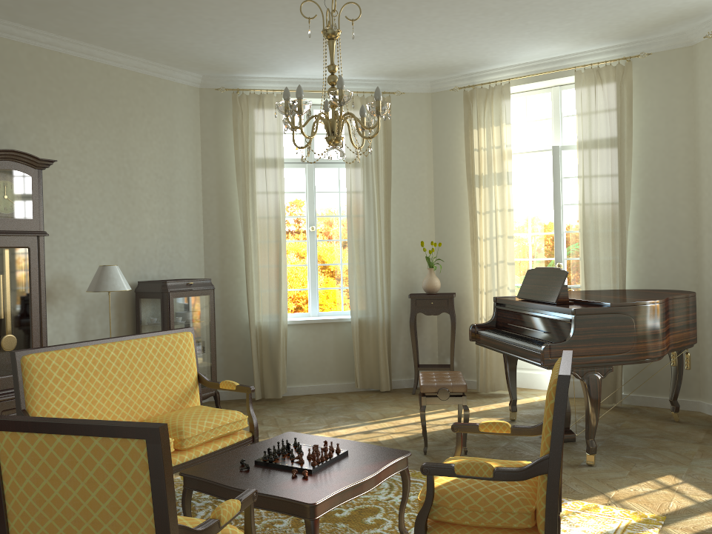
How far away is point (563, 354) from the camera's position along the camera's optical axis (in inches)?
121

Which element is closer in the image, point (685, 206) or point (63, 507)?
point (63, 507)

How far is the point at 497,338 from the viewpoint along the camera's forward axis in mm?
5635

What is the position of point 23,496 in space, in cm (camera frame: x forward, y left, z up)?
(213, 107, -74)

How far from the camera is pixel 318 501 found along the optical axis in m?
2.91

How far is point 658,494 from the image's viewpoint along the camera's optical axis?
13.8 ft

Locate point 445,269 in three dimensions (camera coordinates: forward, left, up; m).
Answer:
(7.76, -1.06, -0.03)

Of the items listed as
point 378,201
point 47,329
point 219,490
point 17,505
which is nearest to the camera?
point 17,505

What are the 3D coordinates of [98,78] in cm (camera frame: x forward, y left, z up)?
(627, 245, 180)

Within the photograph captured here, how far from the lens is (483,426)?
3.32m

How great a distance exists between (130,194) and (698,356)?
575 centimetres

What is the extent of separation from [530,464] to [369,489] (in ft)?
3.08

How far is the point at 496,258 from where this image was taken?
721 centimetres

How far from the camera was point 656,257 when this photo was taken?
21.2 feet

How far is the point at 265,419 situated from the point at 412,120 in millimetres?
3814

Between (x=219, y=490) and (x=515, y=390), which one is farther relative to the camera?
(x=515, y=390)

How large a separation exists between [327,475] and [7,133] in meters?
4.21

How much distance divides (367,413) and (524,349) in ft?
6.87

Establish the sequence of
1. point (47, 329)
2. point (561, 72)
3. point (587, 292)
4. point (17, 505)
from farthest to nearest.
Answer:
point (561, 72), point (587, 292), point (47, 329), point (17, 505)

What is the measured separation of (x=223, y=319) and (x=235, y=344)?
1.04 ft

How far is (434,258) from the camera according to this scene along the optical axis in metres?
7.43

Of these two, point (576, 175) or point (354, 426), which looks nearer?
point (354, 426)

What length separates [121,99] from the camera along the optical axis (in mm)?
6470
